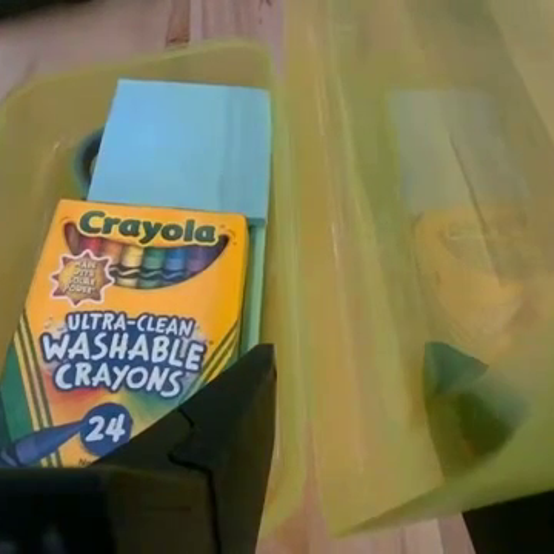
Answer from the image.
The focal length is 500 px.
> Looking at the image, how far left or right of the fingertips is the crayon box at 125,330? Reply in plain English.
Centering the tool tip on the crayon box at 125,330 calls for a sideways translation of 7 cm to the left.
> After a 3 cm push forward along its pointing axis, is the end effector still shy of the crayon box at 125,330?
yes
